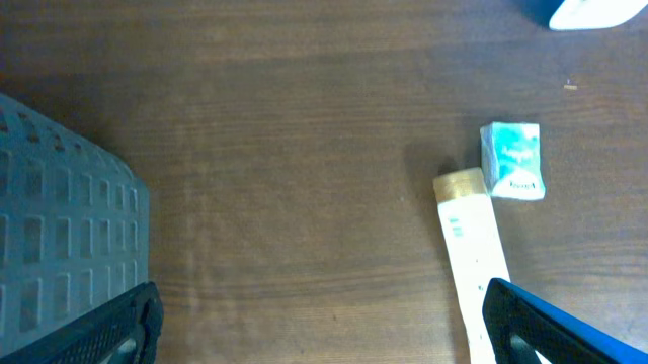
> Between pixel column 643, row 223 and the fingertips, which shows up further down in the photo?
In the photo, the fingertips appear further down.
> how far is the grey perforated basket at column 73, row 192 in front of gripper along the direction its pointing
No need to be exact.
12 centimetres from the fingertips.
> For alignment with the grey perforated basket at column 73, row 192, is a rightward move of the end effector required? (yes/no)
no
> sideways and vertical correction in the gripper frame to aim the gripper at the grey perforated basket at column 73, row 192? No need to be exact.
Move the gripper 17 centimetres left and 3 centimetres down.
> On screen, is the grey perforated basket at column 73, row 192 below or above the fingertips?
The grey perforated basket at column 73, row 192 appears above the fingertips in the photo.
